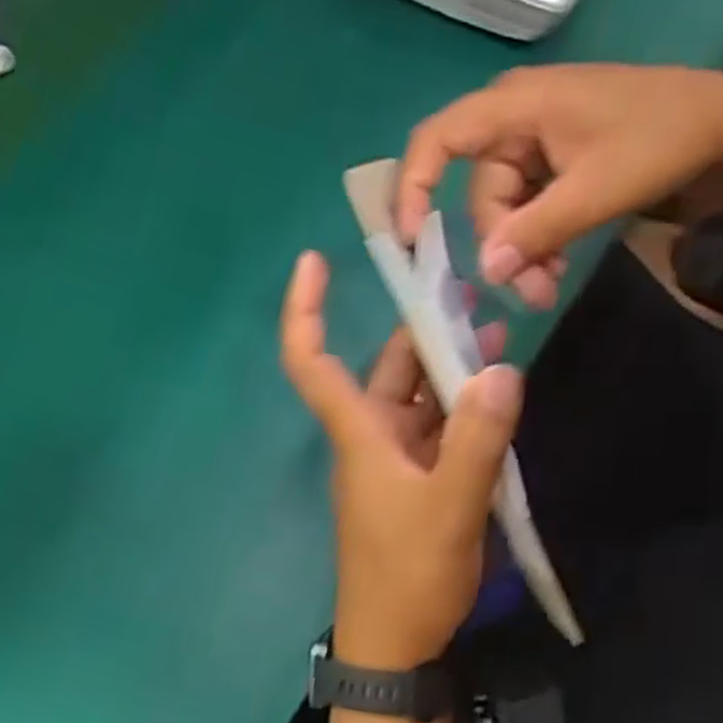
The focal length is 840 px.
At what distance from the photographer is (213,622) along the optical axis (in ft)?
2.177

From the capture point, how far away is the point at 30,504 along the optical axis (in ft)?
2.105

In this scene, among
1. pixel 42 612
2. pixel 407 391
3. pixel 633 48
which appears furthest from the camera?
pixel 633 48

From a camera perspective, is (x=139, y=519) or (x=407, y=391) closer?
(x=407, y=391)

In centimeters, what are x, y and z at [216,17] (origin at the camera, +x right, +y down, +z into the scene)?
(-11.4, -26.8, 64.5)

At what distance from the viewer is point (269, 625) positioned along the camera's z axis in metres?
0.665

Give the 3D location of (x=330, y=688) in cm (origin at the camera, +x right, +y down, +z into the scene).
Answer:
(-1.2, 12.4, 31.7)

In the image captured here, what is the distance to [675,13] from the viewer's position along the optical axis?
0.923 meters

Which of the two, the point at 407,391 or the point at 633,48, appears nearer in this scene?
the point at 407,391

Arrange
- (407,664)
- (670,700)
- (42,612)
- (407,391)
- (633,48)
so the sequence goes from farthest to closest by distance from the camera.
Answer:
1. (633,48)
2. (42,612)
3. (670,700)
4. (407,391)
5. (407,664)

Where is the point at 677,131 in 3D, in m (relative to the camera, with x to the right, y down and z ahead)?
(0.126, -0.092, 0.341)

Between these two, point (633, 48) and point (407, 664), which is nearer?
point (407, 664)

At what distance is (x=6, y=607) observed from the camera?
637mm

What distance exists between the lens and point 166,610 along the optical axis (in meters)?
0.660

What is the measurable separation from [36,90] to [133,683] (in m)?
0.482

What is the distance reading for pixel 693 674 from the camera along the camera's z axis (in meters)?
0.406

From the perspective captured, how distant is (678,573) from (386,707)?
0.177 metres

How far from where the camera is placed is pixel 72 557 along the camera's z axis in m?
0.649

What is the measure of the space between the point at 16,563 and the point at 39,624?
5.1 cm

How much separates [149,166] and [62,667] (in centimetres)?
41.6

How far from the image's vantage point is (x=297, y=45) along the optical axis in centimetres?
64.1

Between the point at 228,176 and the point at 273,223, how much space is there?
5.7 cm

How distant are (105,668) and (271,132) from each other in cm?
44.9
